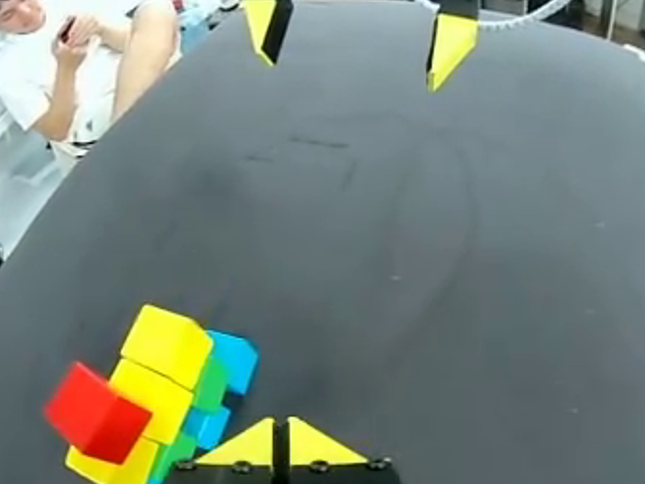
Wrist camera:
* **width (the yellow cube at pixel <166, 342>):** 4.0 cm
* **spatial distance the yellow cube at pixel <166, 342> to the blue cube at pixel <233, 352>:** 6.6 cm
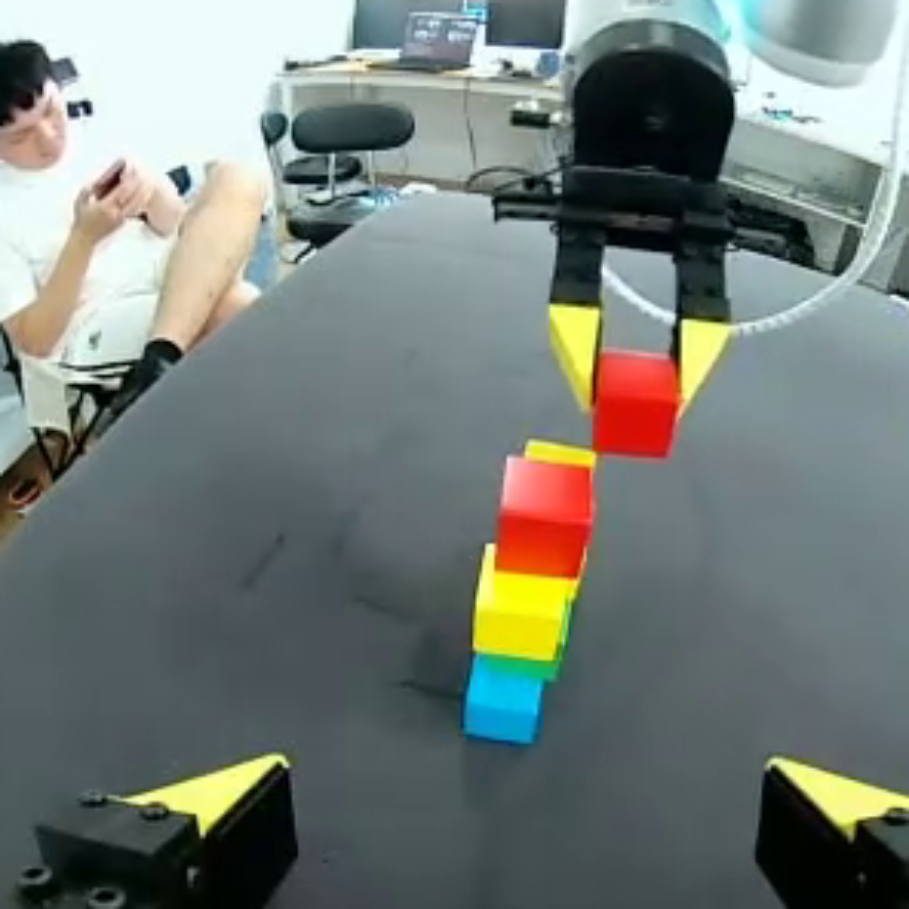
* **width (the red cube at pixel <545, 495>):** 2.9 cm
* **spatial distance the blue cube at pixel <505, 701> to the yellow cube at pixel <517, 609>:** 5.9 cm
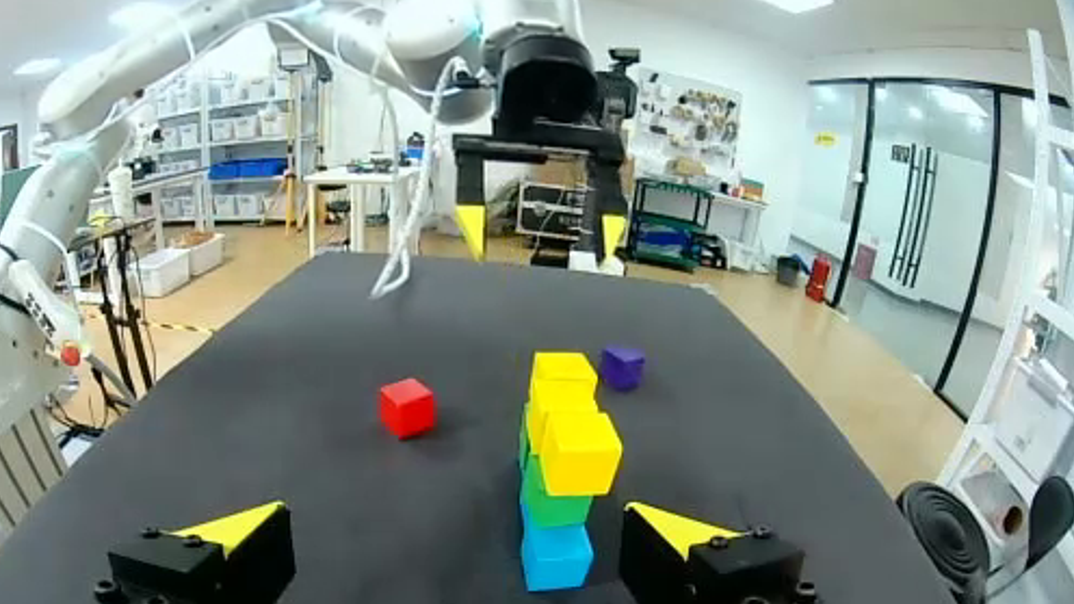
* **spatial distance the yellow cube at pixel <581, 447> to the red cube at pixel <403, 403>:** 15.8 cm
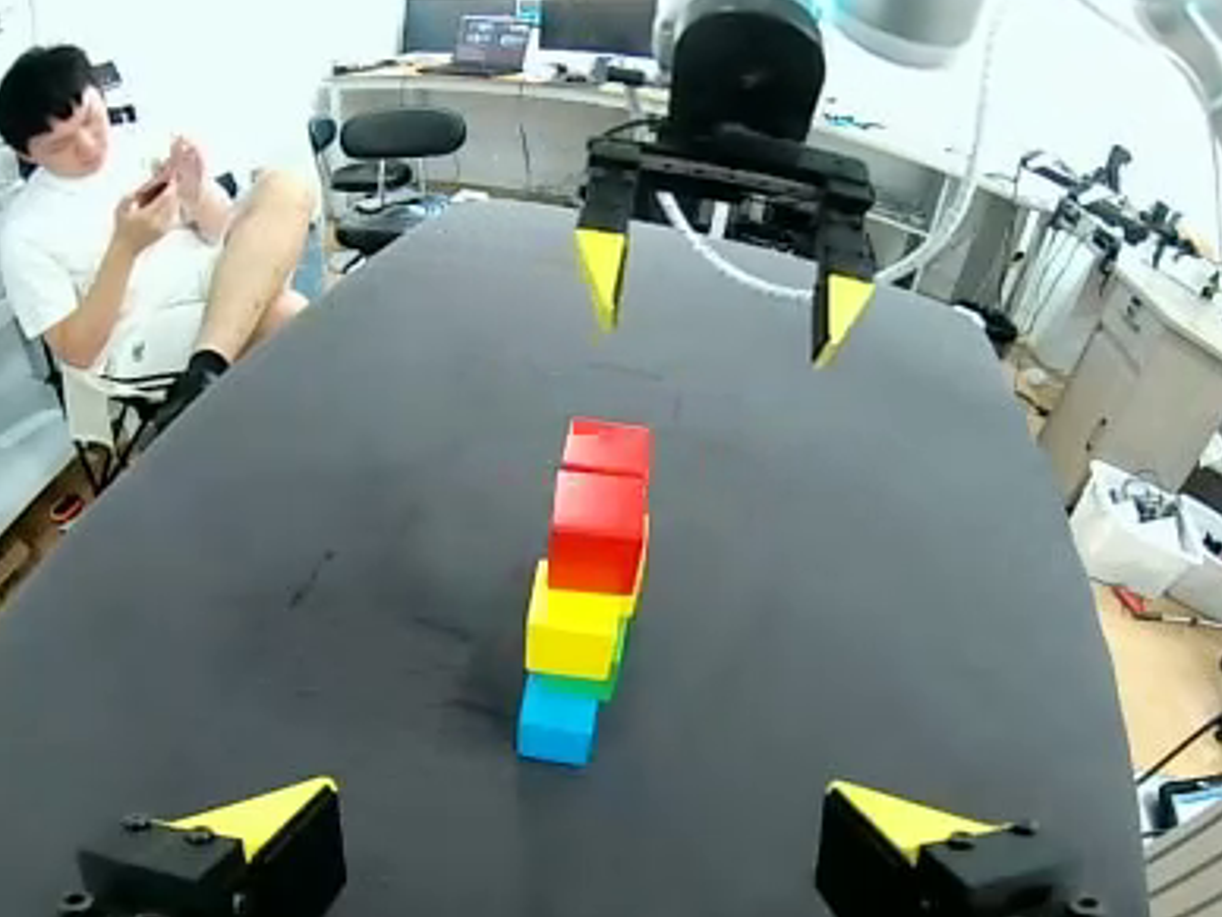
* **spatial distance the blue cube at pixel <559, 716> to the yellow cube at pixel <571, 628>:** 5.8 cm
